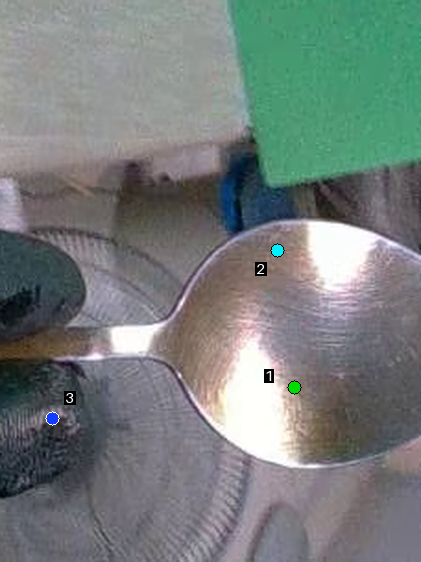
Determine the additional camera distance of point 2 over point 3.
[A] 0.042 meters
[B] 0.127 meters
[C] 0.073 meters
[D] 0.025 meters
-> A
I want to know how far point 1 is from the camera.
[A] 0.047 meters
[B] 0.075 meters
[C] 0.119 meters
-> C
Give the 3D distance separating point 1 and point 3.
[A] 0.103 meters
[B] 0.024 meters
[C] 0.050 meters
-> C
